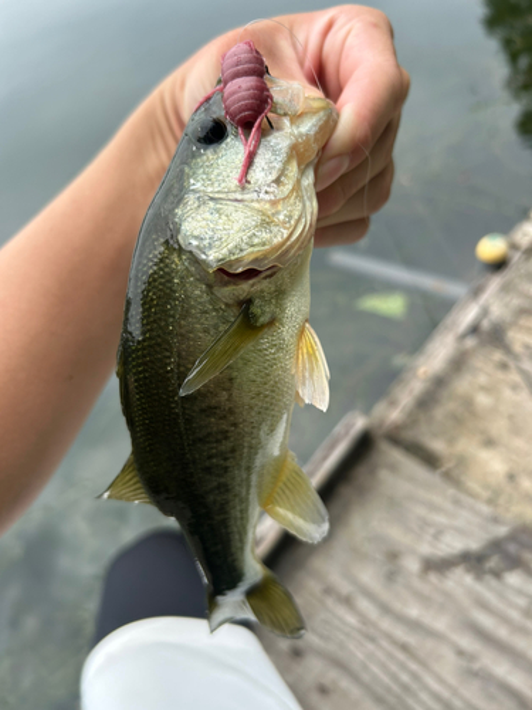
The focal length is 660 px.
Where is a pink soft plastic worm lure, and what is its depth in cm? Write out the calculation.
Location: (244, 95)
Edge pixels: (241, 43), (244, 182)
Size in pixels = √((244 − 241)² + (182 − 43)²) = 139 px
Physical size ≈ 5.8 cm
Depth = focal length × physical size ÷ size in pixels = 660 × 5.8 ÷ 139 = 27.5 cm
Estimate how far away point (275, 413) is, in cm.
32.2
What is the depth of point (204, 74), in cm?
39.5
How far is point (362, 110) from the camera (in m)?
0.319
